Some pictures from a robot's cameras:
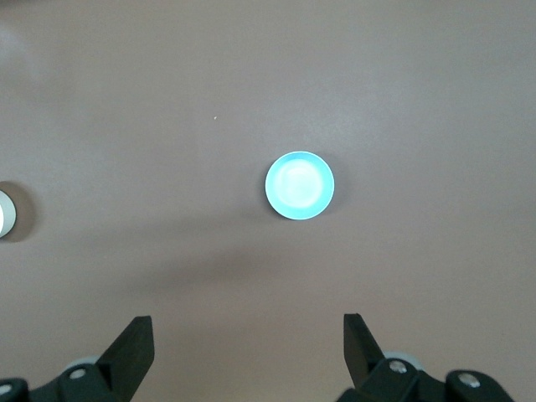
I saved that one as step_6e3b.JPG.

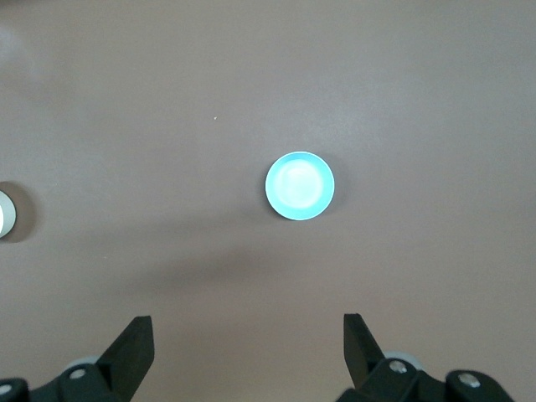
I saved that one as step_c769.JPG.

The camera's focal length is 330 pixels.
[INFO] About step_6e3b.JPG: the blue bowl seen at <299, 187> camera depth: 0.592 m
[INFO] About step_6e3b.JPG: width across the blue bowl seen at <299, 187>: 0.123 m
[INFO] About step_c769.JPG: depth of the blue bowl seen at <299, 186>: 0.592 m
